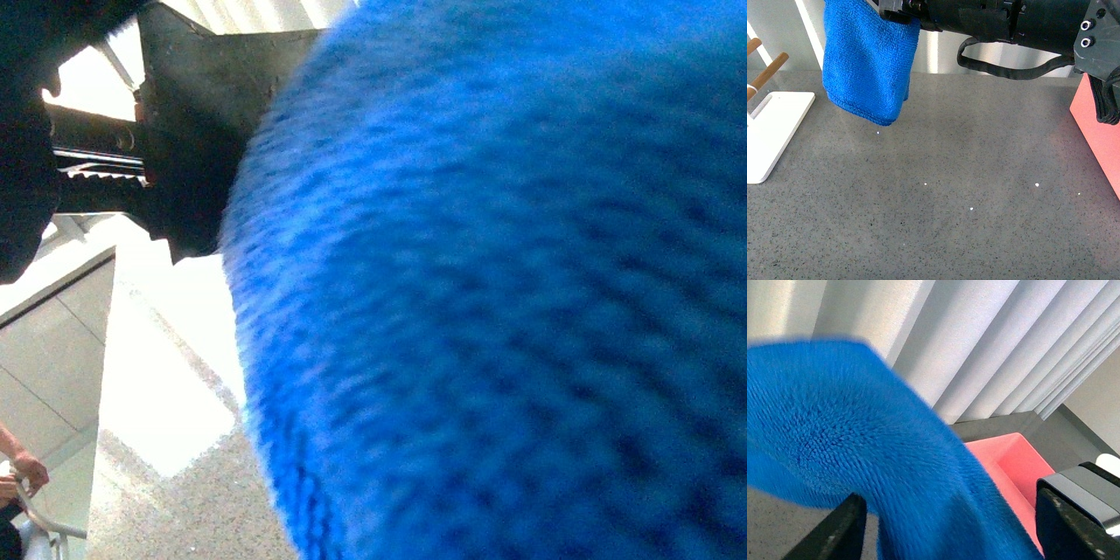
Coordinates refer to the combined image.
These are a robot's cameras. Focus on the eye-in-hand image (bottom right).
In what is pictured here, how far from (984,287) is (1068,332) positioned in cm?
41.0

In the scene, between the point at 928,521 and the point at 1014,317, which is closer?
the point at 928,521

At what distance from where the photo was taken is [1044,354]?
775 millimetres

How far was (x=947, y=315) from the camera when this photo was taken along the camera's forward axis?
513mm

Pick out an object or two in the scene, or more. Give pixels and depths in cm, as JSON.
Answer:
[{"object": "towel", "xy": [868, 457], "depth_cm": 10.2}]

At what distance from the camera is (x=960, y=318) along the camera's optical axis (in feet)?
1.703

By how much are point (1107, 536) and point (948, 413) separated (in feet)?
2.302

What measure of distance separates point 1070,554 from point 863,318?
40.8 cm

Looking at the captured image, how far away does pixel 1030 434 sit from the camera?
3.544 feet

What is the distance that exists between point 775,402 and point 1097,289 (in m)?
0.728

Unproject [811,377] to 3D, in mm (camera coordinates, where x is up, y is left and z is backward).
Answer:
(17, 49, -119)

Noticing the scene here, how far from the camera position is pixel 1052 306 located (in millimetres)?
659

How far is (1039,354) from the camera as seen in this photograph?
2.521 feet

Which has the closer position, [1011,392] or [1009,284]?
[1009,284]

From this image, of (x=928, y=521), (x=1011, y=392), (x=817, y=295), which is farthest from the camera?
(x=1011, y=392)

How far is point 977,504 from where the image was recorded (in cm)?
10.9

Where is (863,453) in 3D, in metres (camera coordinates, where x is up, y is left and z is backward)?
(-0.011, 0.024, -0.103)

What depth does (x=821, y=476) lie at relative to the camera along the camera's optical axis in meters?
0.102
